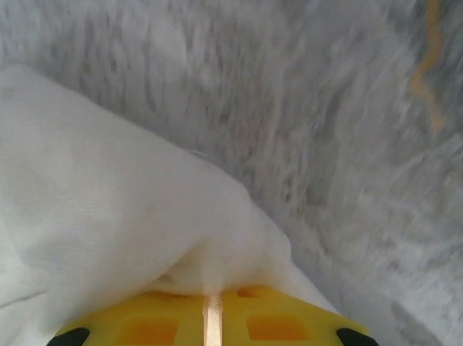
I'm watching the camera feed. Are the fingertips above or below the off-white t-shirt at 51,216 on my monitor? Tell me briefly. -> In the shot, the fingertips are below the off-white t-shirt at 51,216.
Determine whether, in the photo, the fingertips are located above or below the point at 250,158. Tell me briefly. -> The fingertips appear below the point at 250,158 in the photo.
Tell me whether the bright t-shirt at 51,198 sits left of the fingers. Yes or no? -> yes
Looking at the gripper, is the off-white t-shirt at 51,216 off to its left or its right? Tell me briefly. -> The lateral correction needed for the off-white t-shirt at 51,216 is to the left.
